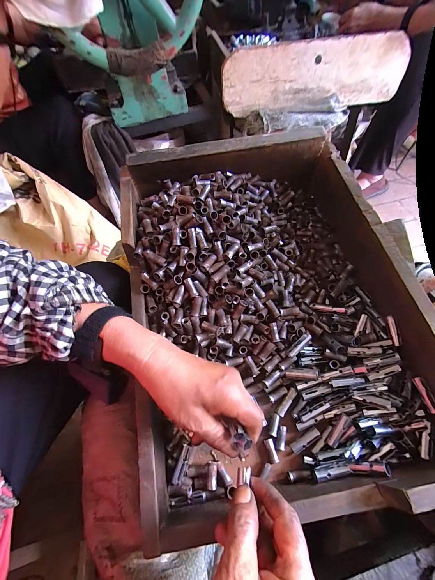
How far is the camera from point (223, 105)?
27.46 inches

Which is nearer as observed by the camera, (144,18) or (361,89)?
(144,18)

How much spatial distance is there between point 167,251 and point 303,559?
0.994 feet

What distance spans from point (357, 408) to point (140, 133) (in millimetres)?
827

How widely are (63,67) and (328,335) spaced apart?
1034mm

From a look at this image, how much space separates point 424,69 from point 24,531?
1494 millimetres

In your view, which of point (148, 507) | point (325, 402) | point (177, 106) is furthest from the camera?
point (177, 106)

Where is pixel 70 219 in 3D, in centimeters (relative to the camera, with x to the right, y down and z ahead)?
(-35.4, -17.1, 60.0)

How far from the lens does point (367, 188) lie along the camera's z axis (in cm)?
100.6

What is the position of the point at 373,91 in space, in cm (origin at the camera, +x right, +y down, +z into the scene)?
(44.7, -56.6, 71.1)

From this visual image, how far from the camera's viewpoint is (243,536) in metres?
0.177

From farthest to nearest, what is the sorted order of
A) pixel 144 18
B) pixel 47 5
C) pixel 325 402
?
pixel 144 18, pixel 47 5, pixel 325 402

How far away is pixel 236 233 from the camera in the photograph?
33.5cm

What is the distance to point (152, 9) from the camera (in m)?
0.525

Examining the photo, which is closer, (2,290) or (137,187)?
(2,290)

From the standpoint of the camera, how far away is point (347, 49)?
2.066 feet

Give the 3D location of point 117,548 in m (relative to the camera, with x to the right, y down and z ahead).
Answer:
(-0.101, 0.260, 0.251)

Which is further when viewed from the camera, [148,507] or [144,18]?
[144,18]

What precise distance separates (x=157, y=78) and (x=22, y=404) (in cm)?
74.3

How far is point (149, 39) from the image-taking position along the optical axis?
1.894ft

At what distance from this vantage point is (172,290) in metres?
0.321

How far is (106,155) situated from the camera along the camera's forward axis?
27.91 inches

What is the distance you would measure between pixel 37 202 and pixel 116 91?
436mm
